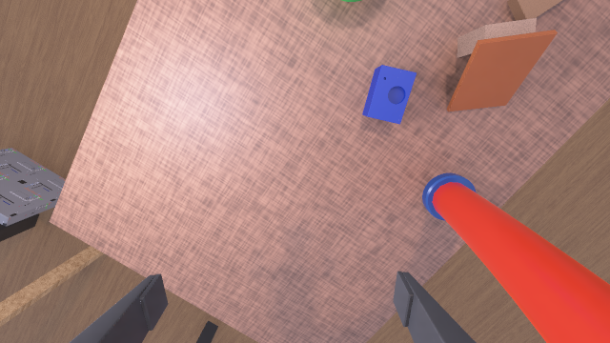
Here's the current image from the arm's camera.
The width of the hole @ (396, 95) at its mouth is 2.7cm.
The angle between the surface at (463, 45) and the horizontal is 90°.
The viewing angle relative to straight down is 16°.
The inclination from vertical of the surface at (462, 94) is 47°.
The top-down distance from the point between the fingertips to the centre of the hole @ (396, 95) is 15.8cm.
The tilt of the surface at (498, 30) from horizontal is 0°.
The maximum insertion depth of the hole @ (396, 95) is 0.8cm.
